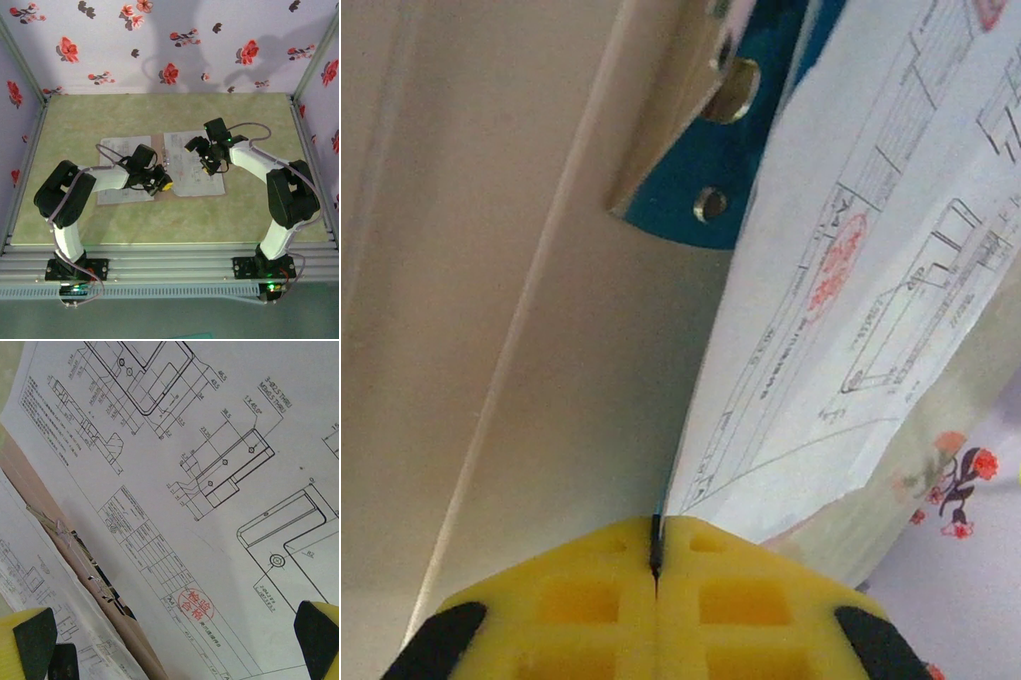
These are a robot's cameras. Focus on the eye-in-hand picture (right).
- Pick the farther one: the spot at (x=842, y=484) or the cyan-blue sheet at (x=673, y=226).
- the spot at (x=842, y=484)
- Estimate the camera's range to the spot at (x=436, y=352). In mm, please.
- 64 mm
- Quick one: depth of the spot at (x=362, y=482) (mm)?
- 67 mm
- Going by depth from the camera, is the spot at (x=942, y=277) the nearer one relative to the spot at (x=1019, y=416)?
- yes
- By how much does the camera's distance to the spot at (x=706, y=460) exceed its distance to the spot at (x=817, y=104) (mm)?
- 34 mm
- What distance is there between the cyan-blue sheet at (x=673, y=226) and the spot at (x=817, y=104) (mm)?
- 32 mm
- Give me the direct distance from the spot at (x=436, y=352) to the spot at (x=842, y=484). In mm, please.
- 226 mm
